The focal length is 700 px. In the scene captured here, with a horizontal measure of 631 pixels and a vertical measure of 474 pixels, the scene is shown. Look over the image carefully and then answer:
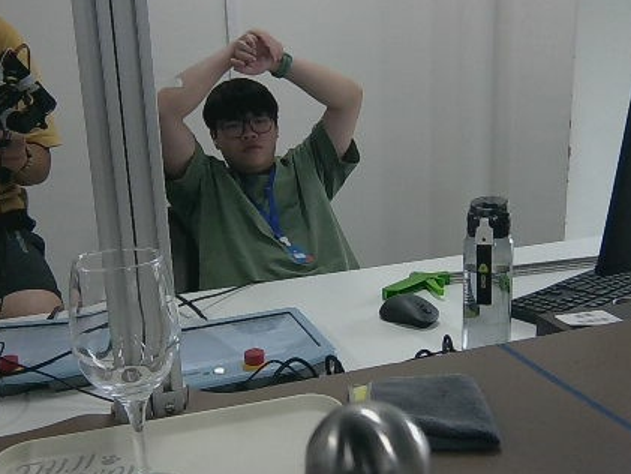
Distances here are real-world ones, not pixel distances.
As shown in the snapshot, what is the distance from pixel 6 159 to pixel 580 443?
115.9 cm

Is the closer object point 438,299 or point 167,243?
point 167,243

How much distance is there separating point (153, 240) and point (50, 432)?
20.5cm

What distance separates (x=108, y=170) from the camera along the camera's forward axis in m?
0.604

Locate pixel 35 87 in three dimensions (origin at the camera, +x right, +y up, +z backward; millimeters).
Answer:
(-489, 260, -1225)

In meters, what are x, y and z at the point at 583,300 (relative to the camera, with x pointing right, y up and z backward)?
(0.469, -0.111, -1.214)

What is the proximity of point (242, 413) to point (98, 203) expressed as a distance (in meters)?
0.233

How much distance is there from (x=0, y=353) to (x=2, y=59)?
506 mm

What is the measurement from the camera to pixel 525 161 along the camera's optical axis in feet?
8.165

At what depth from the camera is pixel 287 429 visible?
0.633m

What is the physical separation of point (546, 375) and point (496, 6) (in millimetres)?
2087

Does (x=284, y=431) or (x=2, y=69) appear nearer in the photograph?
(x=284, y=431)

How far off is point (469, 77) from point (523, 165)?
0.435m

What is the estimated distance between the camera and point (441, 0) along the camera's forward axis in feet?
9.063

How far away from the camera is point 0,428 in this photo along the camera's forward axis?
2.859 ft

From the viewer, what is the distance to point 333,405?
26.09 inches

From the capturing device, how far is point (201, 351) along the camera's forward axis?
1.027 m

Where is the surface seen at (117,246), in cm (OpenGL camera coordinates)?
(-17.6, -0.9, -62.0)

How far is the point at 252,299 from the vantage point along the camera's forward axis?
134.2 cm

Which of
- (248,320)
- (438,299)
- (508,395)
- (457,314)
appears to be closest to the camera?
(508,395)

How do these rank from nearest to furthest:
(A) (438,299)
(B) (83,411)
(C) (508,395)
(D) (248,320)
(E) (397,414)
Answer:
(E) (397,414), (C) (508,395), (B) (83,411), (D) (248,320), (A) (438,299)

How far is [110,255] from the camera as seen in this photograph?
508mm

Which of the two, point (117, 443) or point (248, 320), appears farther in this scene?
point (248, 320)
